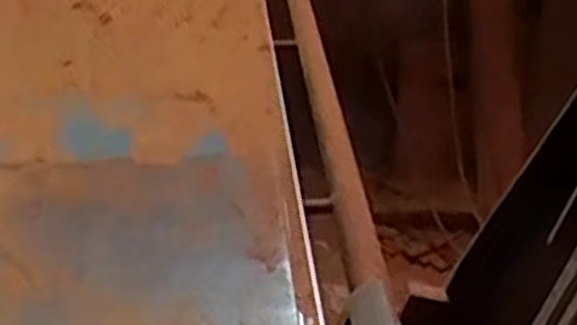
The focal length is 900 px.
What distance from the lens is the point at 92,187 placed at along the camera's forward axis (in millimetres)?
933

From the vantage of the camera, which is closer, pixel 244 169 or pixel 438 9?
pixel 244 169

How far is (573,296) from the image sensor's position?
595 millimetres

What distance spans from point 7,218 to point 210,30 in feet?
1.695

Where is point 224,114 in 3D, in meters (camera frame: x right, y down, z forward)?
(-0.076, -0.057, 1.070)

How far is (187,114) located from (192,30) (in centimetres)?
26.2

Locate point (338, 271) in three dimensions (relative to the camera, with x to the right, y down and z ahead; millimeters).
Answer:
(50, 109, 900)

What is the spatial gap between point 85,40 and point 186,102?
243 mm

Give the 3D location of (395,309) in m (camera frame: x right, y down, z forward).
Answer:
(0.096, 0.132, 0.806)

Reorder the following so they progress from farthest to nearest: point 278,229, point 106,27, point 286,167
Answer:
1. point 106,27
2. point 286,167
3. point 278,229

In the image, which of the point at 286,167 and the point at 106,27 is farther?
the point at 106,27

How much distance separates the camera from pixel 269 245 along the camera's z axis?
84.4cm

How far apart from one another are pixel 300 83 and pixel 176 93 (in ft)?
0.603

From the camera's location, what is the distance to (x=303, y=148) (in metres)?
1.048

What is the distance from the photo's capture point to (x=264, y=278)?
807mm

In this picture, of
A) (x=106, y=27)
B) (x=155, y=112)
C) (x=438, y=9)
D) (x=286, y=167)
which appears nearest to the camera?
(x=286, y=167)

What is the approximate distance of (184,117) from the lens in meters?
1.077

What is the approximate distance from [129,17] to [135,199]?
510 millimetres

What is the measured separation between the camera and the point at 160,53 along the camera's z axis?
122.8 centimetres

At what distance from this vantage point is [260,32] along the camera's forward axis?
1314 mm

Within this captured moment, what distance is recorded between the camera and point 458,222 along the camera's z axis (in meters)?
2.242

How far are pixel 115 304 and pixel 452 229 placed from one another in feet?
5.201
